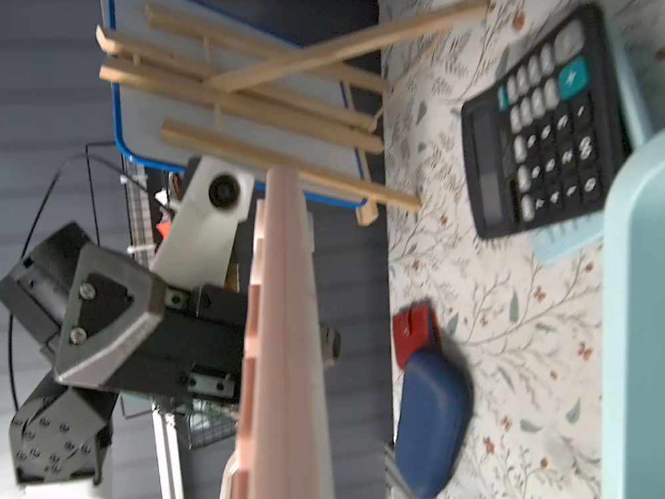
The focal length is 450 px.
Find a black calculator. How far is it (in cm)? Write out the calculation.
Pixel: (542, 128)
Endpoints: (527, 50), (557, 222)
Span in pixels = √((557 − 527)² + (222 − 50)²) = 175 px
True span ≈ 12.0 cm
Depth = focal length × true span / span in pixels = 450 × 12.0 / 175 = 30.9 cm
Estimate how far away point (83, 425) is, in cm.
31.3
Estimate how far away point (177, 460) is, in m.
0.70
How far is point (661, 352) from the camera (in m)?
0.18
